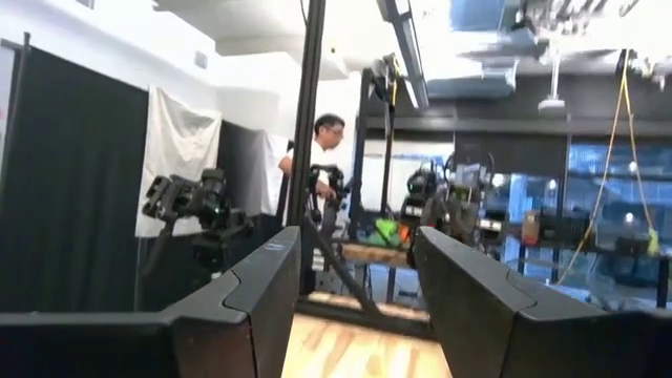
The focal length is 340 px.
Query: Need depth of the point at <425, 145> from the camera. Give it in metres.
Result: 4.31 m
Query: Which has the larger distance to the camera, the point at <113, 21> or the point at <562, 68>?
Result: the point at <562, 68>
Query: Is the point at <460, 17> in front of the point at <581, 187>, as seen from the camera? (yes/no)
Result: yes
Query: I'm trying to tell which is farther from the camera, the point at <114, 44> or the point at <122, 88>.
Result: the point at <114, 44>
